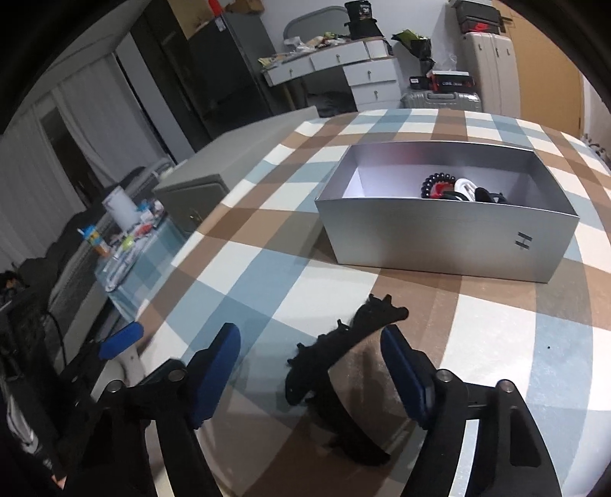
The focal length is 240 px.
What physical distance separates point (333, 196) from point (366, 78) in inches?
61.59

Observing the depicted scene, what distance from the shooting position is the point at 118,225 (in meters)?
0.85

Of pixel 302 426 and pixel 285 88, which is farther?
pixel 285 88

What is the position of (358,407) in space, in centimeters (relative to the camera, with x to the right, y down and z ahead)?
(2.7, 8.2, 11.7)

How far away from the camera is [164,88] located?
65.09 inches

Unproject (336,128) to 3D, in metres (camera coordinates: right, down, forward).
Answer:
(0.054, -0.301, 0.454)

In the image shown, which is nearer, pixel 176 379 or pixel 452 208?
pixel 176 379

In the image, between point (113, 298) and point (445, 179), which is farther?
point (113, 298)

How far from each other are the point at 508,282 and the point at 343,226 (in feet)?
0.43

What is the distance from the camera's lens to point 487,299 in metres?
0.13

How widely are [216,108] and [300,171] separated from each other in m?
2.13

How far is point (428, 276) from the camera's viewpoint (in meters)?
0.16

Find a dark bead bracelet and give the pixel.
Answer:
(437, 180)

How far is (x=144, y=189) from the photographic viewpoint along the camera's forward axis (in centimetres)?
120.9

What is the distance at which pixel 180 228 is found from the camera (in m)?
0.69

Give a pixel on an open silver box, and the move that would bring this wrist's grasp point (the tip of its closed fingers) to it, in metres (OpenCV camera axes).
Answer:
(439,237), offset (0.079, -0.054, 0.003)

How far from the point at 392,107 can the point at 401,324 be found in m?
1.65

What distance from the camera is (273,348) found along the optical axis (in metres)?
0.16

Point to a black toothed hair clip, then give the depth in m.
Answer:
[344,344], 0.144 m

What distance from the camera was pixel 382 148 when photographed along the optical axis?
0.627 ft
